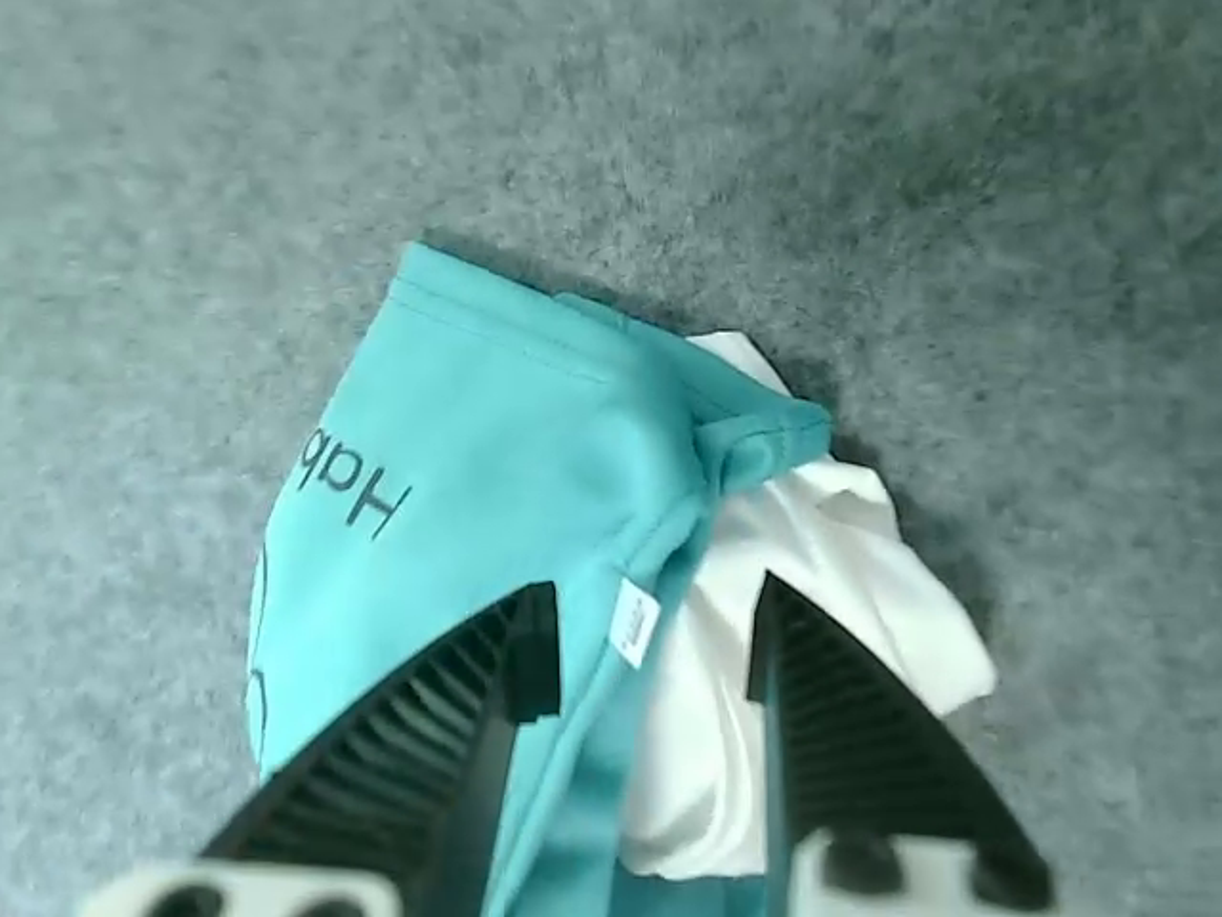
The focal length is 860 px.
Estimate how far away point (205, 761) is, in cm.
30.8
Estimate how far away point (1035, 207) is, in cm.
20.6
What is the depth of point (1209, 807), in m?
0.21
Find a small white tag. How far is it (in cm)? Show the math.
Location: (634, 621)
Edges: (626, 657), (642, 590)
Size in the image = √((642 − 626)² + (657 − 590)²) = 69 px
True size ≈ 1.4 cm
Distance = focal length × true size / size in the image = 860 × 1.4 / 69 = 17.4 cm
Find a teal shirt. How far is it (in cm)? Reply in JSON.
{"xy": [516, 438], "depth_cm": 22.2}
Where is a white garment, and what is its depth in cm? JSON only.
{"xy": [816, 526], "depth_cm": 20.8}
